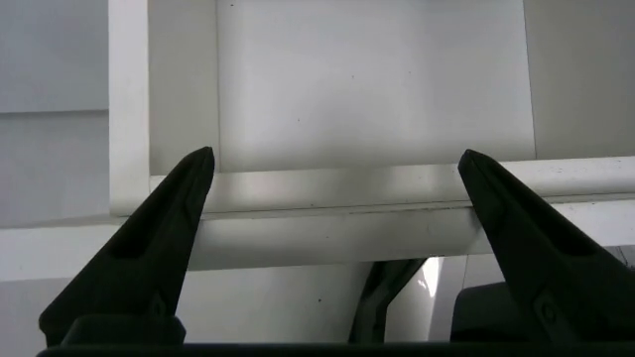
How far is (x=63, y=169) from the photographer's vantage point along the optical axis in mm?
598

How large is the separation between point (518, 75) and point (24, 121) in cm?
78.1

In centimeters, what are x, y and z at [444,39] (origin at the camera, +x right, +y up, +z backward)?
(11.8, 13.5, -29.8)

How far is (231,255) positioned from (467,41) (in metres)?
0.289

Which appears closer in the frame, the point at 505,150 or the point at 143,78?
the point at 143,78

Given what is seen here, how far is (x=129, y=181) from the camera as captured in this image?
15.4cm

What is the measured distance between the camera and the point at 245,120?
0.287 metres

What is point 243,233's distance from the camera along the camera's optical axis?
140 mm

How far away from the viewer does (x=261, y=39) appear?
287mm

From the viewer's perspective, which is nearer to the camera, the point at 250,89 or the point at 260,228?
the point at 260,228

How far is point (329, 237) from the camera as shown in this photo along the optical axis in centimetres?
14.2

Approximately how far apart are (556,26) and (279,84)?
0.797 ft

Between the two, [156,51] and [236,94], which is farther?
[236,94]

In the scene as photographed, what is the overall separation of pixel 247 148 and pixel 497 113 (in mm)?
233

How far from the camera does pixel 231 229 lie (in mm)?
140

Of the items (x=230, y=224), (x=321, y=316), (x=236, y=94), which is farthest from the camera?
(x=321, y=316)

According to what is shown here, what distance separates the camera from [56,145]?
596mm

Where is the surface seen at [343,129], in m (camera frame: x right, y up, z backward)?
(0.025, 0.050, -0.292)

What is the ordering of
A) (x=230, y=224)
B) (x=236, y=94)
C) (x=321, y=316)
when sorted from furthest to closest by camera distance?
1. (x=321, y=316)
2. (x=236, y=94)
3. (x=230, y=224)

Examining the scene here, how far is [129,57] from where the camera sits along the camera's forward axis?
155 millimetres

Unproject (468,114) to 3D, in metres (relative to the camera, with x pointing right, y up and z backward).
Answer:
(0.141, 0.066, -0.299)

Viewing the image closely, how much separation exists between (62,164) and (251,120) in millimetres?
518

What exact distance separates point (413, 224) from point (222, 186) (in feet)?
0.309
